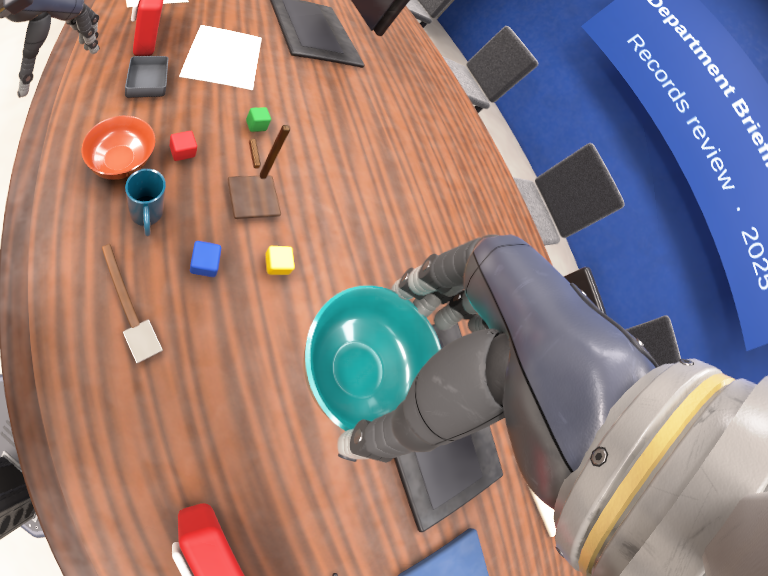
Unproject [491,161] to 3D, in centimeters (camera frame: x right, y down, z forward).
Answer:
(42.3, -49.8, 128.2)

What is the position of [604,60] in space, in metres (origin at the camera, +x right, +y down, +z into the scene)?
(2.153, -2.221, 2.458)

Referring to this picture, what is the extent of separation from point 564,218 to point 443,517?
1.89 metres

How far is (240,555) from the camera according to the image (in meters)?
0.42

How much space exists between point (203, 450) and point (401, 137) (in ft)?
3.17

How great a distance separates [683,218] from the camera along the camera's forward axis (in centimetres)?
224.7

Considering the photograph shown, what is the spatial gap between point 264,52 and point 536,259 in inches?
42.38

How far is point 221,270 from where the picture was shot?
1.927 feet

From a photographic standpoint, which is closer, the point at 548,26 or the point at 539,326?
the point at 539,326

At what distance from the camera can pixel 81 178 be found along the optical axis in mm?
472

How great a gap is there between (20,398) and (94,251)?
28.2cm

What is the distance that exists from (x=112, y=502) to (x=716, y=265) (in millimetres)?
3701

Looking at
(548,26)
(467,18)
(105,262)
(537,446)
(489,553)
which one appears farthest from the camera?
(467,18)

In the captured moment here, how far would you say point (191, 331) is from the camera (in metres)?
0.52

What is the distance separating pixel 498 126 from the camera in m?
3.34

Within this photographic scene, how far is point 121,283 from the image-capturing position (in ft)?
1.54

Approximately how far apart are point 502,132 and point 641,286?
2.10m

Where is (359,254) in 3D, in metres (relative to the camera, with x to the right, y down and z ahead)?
(-0.054, -0.073, 0.769)

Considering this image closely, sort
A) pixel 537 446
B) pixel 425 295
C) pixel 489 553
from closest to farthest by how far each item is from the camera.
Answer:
1. pixel 537 446
2. pixel 425 295
3. pixel 489 553

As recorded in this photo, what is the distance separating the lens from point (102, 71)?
539mm

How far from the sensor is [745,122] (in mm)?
1387

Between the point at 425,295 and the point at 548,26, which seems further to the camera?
the point at 548,26
